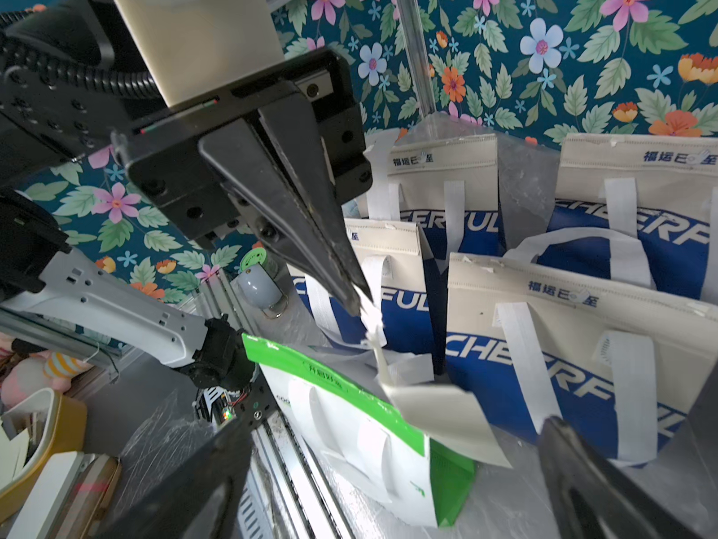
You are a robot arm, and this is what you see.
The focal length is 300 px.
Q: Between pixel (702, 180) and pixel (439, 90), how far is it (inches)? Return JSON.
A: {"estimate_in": 28.0}
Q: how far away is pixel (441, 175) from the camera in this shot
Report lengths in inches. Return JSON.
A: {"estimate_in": 14.1}
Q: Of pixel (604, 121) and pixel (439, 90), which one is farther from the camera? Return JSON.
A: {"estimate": "pixel (439, 90)"}
